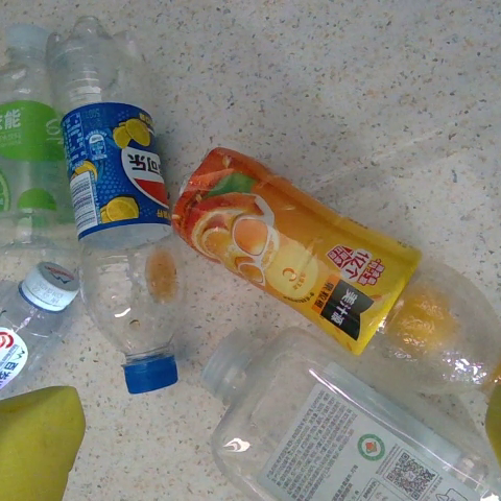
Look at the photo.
If you guide a person sharing the camera's view toward the small pink-lettered bottle @ (4, 350) by clock directions, with 12 straight ahead, is it closer to 9 o'clock or 3 o'clock?

9 o'clock.

If y counts upward from the bottom of the image, does max(y of the green-labelled bottle @ (14, 158), y of the small pink-lettered bottle @ (4, 350)) equal the y of the green-labelled bottle @ (14, 158)?

Yes.

If the gripper swept sideways toward the green-labelled bottle @ (14, 158), which of its sides, right or left, would the gripper reach first, as seen from the camera?

Right.

Reading the photo as a north-up map, which of the green-labelled bottle @ (14, 158) or the orange-and-yellow bottle @ (295, 261) would you reach first when walking in from its southern edge?

The orange-and-yellow bottle.

Holding the gripper still, which way must the small pink-lettered bottle @ (4, 350) be shifted, right or left as the camera sees it, to end up at the gripper?

Right.

Measuring horizontal pixel position from the image's left edge, is the green-labelled bottle @ (14, 158) nearer to that edge than the orange-and-yellow bottle @ (295, 261)?

Yes.

